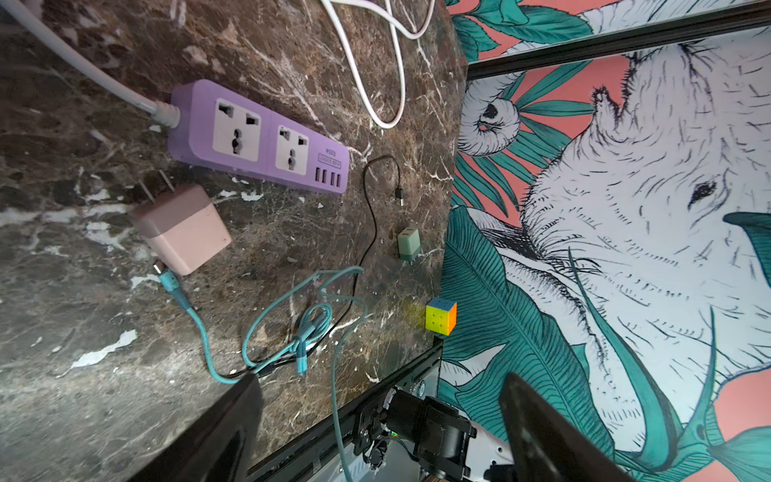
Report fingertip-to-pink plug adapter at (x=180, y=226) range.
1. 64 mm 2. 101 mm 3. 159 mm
3
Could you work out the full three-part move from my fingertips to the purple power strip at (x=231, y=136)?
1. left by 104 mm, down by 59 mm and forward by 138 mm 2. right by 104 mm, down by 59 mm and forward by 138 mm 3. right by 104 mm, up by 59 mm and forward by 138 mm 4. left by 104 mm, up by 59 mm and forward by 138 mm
4
